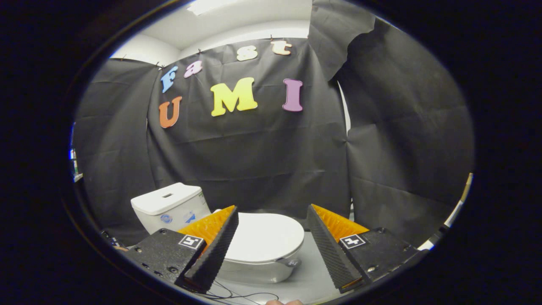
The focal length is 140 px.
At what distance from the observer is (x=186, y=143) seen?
1090mm

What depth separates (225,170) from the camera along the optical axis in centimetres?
111.1

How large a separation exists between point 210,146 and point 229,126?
10.39 inches

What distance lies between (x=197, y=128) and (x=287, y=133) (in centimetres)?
79.7

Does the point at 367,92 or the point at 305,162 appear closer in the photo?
the point at 367,92

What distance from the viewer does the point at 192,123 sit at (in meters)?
1.048

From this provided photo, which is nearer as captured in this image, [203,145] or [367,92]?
[367,92]

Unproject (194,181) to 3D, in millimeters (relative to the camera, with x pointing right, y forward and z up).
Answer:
(-804, 1163, -312)

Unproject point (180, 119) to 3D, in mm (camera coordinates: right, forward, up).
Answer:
(-921, 1048, 390)

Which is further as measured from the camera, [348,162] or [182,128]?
[182,128]

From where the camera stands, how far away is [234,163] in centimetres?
109.3

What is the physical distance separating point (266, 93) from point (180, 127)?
890 mm

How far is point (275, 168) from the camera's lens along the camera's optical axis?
3.577 feet

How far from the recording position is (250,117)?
3.304 ft

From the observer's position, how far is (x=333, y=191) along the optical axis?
0.963 m

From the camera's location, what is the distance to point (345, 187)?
910 millimetres

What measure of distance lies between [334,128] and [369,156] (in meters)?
0.358

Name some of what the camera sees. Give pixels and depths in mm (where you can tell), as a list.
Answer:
- bowl (258, 271)
- white lid (264, 237): 422 mm
